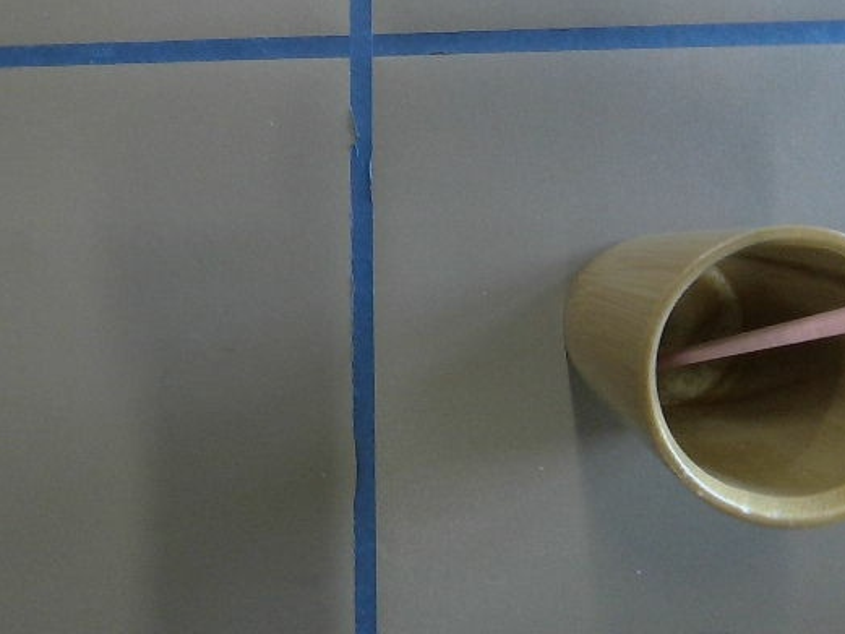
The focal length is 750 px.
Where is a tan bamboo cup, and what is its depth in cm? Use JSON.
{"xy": [605, 328], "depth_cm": 25.8}
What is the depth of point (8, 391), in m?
0.355
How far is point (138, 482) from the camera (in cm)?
35.2
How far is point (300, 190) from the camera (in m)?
0.346
